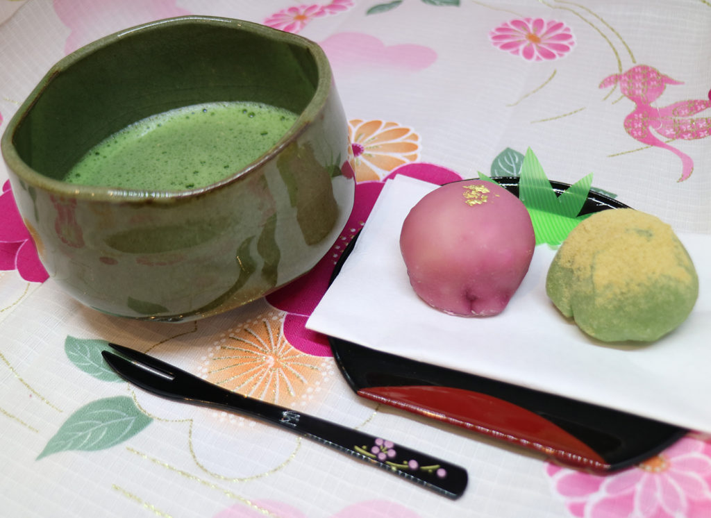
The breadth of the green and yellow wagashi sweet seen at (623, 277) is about 48 mm.
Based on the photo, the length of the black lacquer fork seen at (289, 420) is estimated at 130 mm.
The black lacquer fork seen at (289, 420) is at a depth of 288 mm.
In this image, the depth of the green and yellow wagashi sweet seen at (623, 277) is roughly 276 mm.
